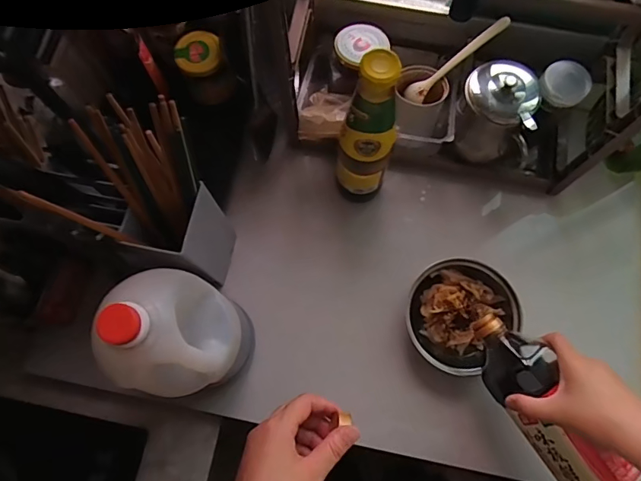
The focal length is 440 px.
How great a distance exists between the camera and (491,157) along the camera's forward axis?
627 mm

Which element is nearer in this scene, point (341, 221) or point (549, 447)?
point (549, 447)

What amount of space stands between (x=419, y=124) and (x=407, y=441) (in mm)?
413

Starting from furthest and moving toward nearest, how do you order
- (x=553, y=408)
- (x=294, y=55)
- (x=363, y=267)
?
(x=363, y=267) > (x=294, y=55) > (x=553, y=408)

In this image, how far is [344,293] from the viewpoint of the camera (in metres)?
0.614

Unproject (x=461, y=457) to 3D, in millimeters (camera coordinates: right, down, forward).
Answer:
(175, 267, 547)

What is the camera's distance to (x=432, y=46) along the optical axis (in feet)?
2.087

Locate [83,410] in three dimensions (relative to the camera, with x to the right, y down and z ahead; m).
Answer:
(-0.311, 0.223, 0.580)

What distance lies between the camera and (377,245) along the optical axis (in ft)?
2.050

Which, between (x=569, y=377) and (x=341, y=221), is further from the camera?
(x=341, y=221)

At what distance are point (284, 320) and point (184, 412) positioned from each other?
0.176 m

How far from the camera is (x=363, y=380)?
23.01 inches

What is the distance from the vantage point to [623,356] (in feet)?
1.993

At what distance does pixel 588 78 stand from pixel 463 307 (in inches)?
13.11

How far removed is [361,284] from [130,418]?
14.00 inches

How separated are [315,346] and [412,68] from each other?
404mm

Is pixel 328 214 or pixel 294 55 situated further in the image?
pixel 328 214

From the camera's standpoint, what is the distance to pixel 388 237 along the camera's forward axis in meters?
0.628

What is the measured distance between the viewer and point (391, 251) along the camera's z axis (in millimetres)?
623

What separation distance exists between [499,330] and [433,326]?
0.097 m

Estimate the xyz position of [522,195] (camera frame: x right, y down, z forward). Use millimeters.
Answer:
(298, -67, 656)

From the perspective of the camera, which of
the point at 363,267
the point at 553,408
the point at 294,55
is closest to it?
the point at 553,408

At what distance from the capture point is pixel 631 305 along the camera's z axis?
61.6cm
